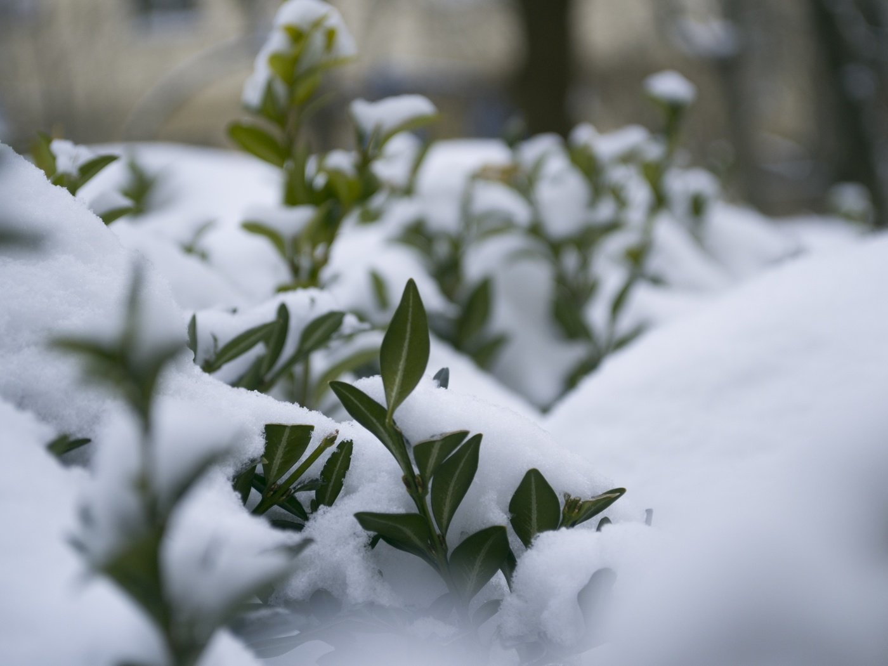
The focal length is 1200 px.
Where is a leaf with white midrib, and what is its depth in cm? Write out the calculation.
Position in the image: (404, 349)
Edges: (390, 420), (415, 283)
Span in the image = √((415 - 390)² + (420 - 283)²) = 139 px
True span ≈ 2.5 cm
Depth = focal length · true span / span in the image = 1200 · 2.5 / 139 = 21.6 cm
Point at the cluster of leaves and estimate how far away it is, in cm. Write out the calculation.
Position in the image: (448, 477)
Edges: (382, 344), (510, 584)
Span in the image = √((510 - 382)² + (584 - 344)²) = 272 px
True span ≈ 4.9 cm
Depth = focal length · true span / span in the image = 1200 · 4.9 / 272 = 21.6 cm
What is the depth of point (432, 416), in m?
0.224
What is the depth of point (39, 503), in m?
0.186
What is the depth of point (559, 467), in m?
0.228
